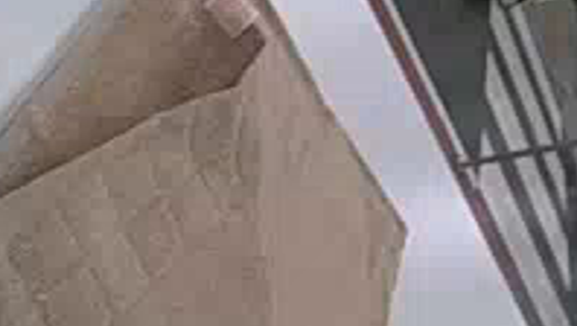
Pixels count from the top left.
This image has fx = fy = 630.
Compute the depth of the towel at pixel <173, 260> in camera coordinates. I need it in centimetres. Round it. 30cm
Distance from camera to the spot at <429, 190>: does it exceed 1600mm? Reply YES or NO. NO
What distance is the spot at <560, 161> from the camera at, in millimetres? 6730mm
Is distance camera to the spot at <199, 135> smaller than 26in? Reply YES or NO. YES
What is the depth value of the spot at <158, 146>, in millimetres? 308mm
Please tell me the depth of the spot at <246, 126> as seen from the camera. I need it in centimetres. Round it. 36cm
